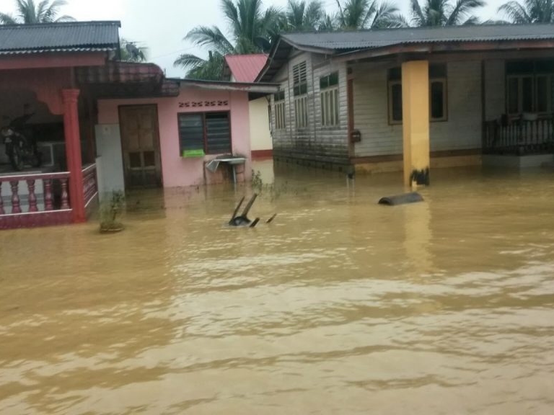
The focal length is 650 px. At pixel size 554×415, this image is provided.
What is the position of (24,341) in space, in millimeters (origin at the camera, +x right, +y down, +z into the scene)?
(-1796, 956, 4592)

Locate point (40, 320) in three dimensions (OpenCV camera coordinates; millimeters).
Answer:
(-1846, 888, 5052)

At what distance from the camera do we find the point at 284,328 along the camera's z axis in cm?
463

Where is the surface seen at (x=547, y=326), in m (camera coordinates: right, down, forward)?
(1.82, 0.80, 4.41)

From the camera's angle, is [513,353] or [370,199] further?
[370,199]

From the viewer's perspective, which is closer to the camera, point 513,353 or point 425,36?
point 513,353

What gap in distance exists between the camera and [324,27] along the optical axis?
1438 inches

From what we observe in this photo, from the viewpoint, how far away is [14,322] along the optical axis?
16.6 feet

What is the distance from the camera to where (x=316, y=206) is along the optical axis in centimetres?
1099

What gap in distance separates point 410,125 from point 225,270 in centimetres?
748

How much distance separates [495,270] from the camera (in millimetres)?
5957

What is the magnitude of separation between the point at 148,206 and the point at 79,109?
2704mm

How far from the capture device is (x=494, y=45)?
42.2 ft

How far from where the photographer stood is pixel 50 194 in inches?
388

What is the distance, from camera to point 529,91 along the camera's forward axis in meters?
18.0

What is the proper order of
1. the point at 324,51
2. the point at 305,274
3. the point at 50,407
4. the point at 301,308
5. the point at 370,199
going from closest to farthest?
1. the point at 50,407
2. the point at 301,308
3. the point at 305,274
4. the point at 370,199
5. the point at 324,51

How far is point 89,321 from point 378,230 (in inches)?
169

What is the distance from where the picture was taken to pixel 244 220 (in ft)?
30.1

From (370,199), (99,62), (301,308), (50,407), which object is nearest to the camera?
(50,407)

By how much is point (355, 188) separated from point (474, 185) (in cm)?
235

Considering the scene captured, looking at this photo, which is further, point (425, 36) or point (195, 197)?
point (425, 36)

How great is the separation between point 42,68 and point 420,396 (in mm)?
7778

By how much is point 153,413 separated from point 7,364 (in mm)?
1332
